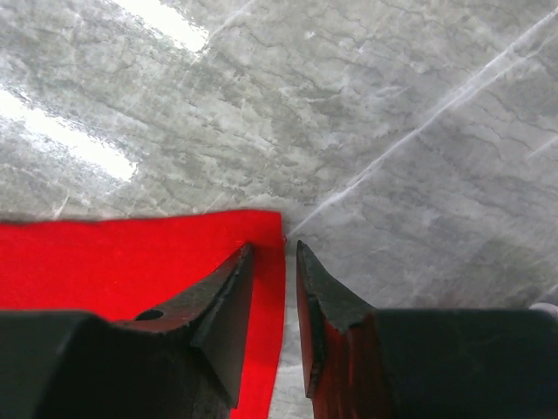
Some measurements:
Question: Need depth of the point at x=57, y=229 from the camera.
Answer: Approximately 14.4 cm.

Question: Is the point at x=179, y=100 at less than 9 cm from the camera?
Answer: No.

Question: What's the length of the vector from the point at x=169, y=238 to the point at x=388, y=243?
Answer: Approximately 9.7 cm.

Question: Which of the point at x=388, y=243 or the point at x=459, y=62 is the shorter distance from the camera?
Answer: Going with the point at x=459, y=62.

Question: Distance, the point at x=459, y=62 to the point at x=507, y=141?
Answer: Looks like 4.0 cm.

